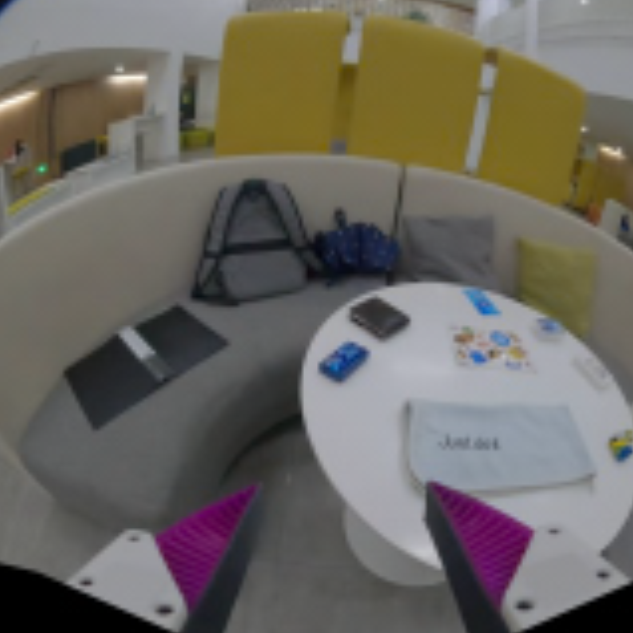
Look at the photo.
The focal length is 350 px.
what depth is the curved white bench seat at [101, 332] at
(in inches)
40.5

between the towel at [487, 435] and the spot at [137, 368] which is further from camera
spot at [137, 368]

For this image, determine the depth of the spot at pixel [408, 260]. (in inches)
58.3

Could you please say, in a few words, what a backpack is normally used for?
Carrying belongings on one's back.

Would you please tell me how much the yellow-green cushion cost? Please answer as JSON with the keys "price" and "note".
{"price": null, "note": "Sorry, the price can't be told from the photo."}

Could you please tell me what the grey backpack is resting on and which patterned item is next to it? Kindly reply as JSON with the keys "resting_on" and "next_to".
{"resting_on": "grey seat of the curved bench", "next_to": "dark blue patterned bag-like item"}

